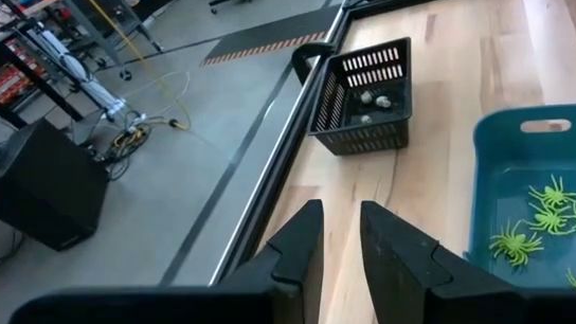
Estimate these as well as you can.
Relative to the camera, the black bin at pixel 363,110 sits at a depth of 44 cm.
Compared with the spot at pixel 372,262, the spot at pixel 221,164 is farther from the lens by 192 cm.
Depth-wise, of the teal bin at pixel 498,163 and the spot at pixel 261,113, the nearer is the teal bin at pixel 498,163.
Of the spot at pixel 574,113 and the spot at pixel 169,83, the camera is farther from the spot at pixel 169,83.
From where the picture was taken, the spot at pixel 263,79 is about 252 cm away.
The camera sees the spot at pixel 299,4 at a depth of 324 cm.
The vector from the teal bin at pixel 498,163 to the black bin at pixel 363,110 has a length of 19 cm.
